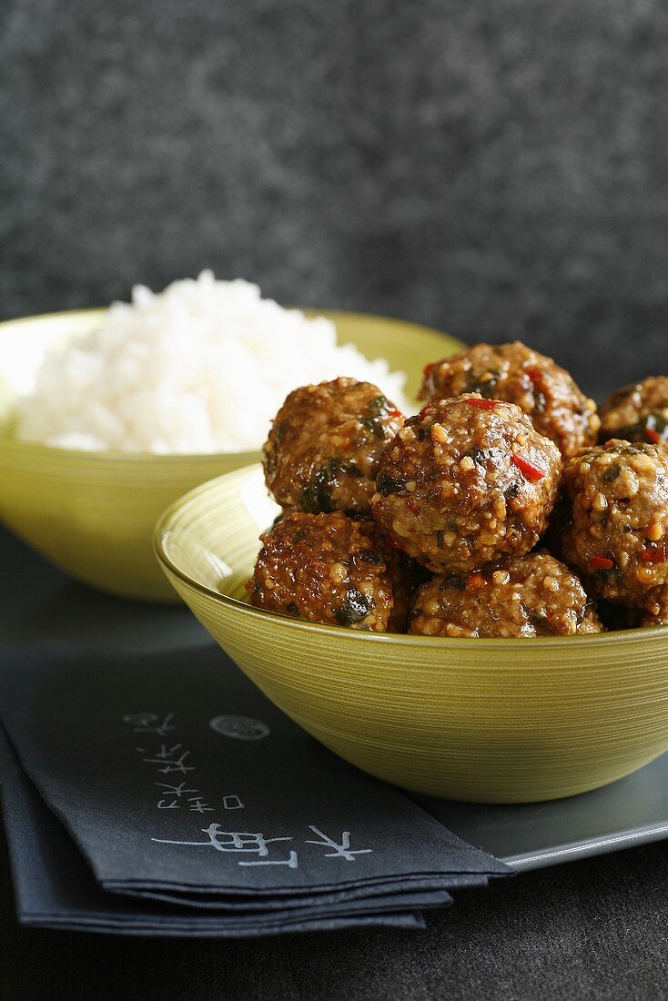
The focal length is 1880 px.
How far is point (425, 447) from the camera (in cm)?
40.8
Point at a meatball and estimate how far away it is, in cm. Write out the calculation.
Pixel: (507, 601)
Opposite edges: (412, 608), (587, 598)
Size in the image = √((587 - 412)² + (608 - 598)²) = 175 px
True size ≈ 3.8 cm
Distance = focal length × true size / size in the image = 1880 × 3.8 / 175 = 40.8 cm
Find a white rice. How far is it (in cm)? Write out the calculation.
Pixel: (187, 373)
Opposite edges: (22, 400), (386, 361)
Size in the image = √((386 - 22)² + (400 - 361)²) = 366 px
True size ≈ 11.2 cm
Distance = focal length × true size / size in the image = 1880 × 11.2 / 366 = 57.5 cm
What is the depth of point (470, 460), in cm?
40.3
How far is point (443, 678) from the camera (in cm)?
39.2
